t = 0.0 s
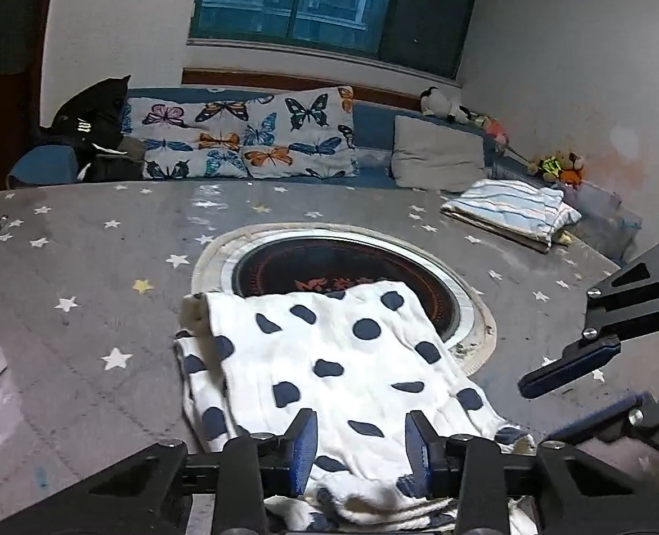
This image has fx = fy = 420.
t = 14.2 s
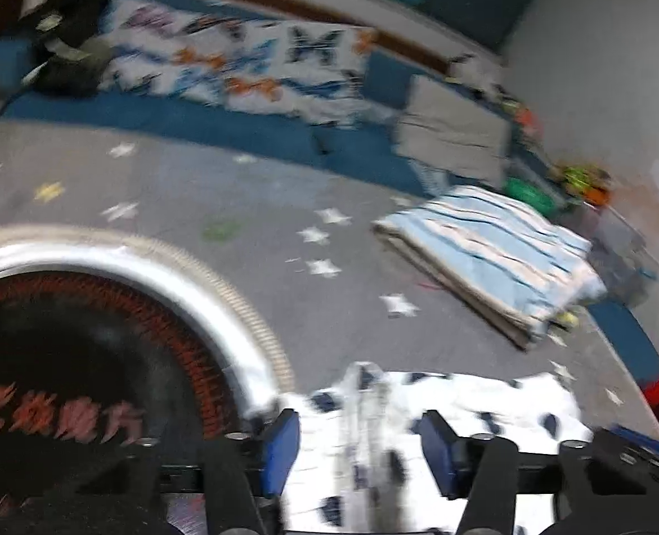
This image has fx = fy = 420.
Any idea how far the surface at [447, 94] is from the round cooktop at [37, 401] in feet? 6.8
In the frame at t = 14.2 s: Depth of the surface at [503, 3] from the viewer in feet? 7.8
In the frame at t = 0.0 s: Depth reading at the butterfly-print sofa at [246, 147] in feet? 6.3
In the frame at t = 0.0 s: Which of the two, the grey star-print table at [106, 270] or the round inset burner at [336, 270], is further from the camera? round inset burner
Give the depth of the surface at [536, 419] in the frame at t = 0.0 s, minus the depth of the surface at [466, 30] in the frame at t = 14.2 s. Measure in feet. -7.2
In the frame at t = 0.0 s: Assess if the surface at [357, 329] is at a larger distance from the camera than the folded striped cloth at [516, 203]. No.
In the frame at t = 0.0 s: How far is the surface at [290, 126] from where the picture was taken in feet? 6.5
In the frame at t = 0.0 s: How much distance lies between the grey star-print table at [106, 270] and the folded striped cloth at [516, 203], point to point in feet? 2.2
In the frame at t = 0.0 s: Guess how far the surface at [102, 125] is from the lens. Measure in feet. 5.2
